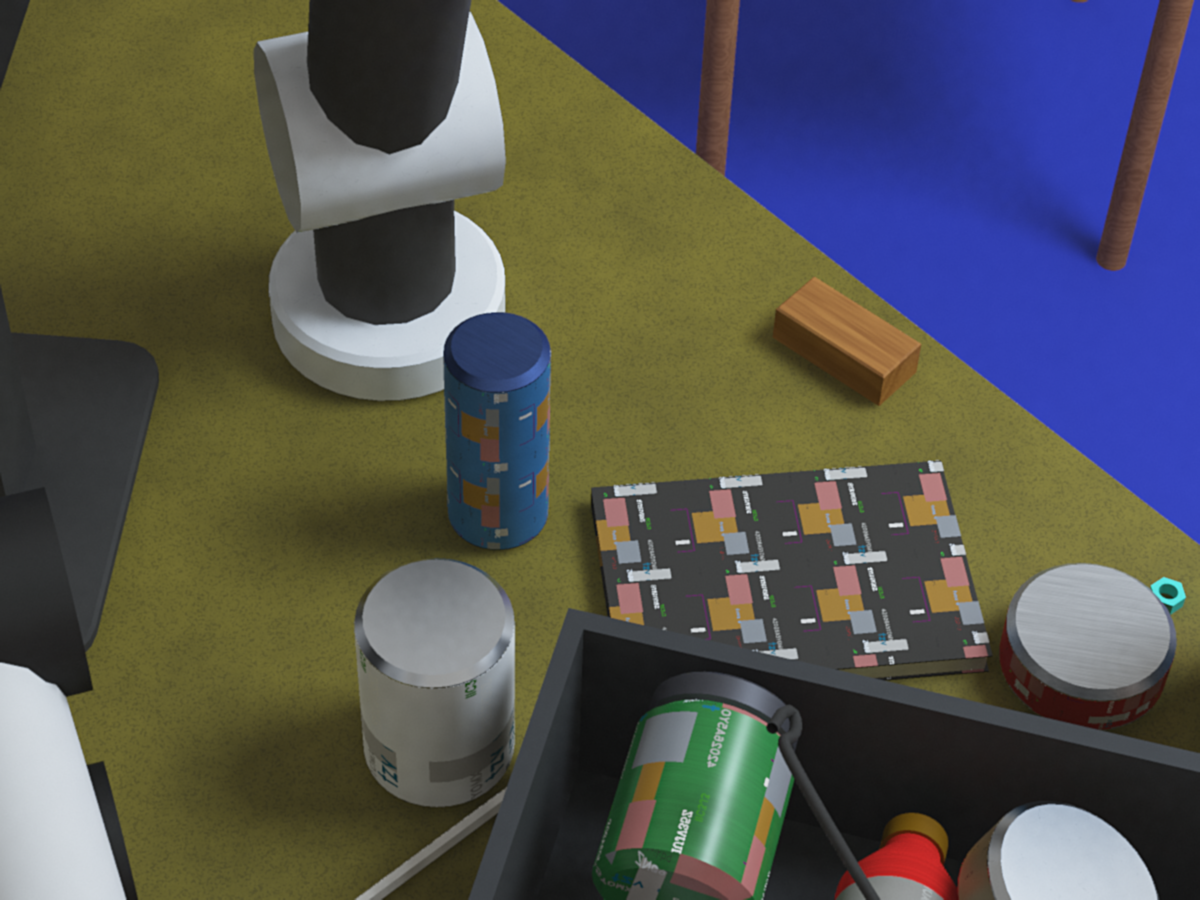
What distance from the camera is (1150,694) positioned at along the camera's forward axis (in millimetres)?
1290

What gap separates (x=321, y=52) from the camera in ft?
4.107

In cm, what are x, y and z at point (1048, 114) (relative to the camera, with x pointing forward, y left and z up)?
(255.2, -44.0, 32.9)

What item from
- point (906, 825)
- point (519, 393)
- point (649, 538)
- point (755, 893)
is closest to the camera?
point (755, 893)

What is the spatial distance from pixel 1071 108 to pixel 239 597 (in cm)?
143.9

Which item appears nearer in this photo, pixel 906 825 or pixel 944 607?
pixel 906 825

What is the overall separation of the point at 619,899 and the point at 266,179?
588 mm

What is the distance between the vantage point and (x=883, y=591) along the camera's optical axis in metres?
1.338

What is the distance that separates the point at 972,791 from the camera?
47.37 inches

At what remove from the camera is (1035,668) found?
4.220 feet

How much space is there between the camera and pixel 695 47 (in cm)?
260.2

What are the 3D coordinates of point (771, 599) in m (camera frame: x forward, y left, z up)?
(1.333, -0.088, -0.077)

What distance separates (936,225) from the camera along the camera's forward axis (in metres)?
2.450

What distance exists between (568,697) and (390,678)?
0.082 meters

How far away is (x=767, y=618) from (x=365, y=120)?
322 mm

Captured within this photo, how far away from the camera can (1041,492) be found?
1401 millimetres

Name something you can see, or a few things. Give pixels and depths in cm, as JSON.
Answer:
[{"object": "jar", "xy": [697, 795], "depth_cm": 110.1}, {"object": "book", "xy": [800, 567], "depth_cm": 134.7}]
